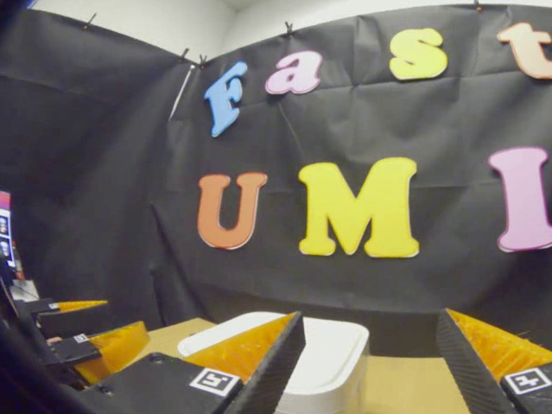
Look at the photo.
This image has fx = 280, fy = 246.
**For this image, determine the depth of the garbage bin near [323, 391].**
The garbage bin near [323, 391] has a depth from the camera of 0.213 m.

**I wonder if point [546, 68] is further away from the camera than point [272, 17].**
no

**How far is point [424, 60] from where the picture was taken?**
In camera coordinates, point [424, 60] has a depth of 0.658 m.

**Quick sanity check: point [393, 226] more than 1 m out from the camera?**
no

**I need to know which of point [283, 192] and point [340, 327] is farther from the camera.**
Of point [283, 192] and point [340, 327], the more distant from the viewpoint is point [283, 192].

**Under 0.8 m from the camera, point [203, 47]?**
no

